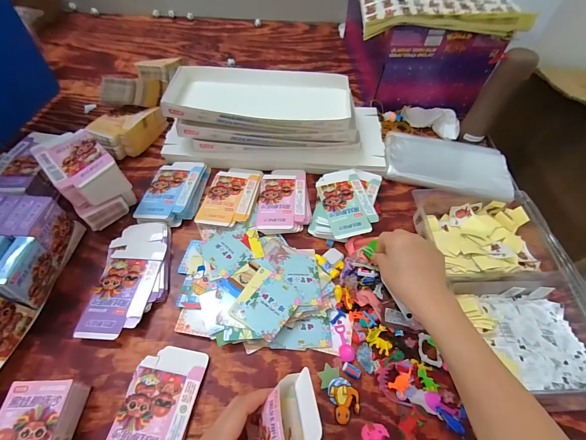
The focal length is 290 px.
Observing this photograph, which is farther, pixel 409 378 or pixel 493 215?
pixel 493 215

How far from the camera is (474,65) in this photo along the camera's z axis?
0.620 meters

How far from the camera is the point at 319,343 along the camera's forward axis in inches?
15.87

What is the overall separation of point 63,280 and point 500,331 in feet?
2.124

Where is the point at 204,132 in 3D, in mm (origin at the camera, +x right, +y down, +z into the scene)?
(-164, -163, 530)

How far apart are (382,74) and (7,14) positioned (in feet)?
2.420

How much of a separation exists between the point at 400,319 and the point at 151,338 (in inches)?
14.01

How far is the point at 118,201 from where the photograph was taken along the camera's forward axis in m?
0.477

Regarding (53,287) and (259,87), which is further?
(259,87)

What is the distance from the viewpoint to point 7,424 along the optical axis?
0.307 m

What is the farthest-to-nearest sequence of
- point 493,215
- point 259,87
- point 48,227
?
point 259,87, point 493,215, point 48,227

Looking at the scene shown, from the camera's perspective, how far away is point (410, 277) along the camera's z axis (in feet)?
1.109

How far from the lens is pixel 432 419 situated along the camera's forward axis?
361 mm

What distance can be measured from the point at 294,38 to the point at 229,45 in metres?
0.207

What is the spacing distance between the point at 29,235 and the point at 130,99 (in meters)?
0.331

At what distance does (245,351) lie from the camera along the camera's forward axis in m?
0.394

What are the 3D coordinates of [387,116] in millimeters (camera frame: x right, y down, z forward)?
(226, -246, 678)

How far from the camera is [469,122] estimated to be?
632 mm

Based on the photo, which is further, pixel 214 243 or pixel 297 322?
pixel 214 243

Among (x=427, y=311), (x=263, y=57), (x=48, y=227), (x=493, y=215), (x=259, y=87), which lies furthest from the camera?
(x=263, y=57)

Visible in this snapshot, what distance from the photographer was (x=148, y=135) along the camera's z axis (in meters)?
0.603

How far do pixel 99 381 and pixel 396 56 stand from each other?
74.8cm

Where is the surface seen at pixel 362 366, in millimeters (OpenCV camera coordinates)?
(94, 198, 386)
